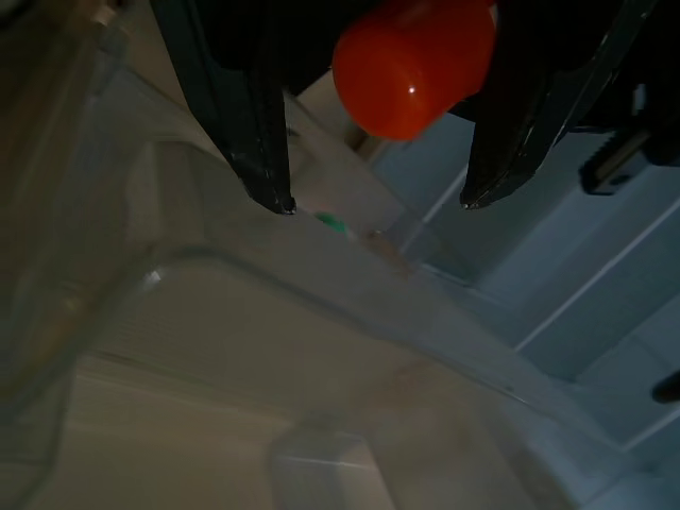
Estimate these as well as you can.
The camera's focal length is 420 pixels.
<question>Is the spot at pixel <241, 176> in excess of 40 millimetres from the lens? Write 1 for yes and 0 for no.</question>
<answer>1</answer>
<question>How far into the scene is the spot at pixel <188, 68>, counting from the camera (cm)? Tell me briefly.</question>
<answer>The spot at pixel <188, 68> sits 7.0 centimetres from the camera.</answer>
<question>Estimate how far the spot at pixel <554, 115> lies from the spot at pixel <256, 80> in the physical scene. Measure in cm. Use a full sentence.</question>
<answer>In the real scene, the spot at pixel <256, 80> and the spot at pixel <554, 115> are separated by 5.2 centimetres, point to point.</answer>
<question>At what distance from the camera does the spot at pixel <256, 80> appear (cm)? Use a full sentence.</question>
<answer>From where the picture was taken, the spot at pixel <256, 80> is about 7.1 centimetres away.</answer>
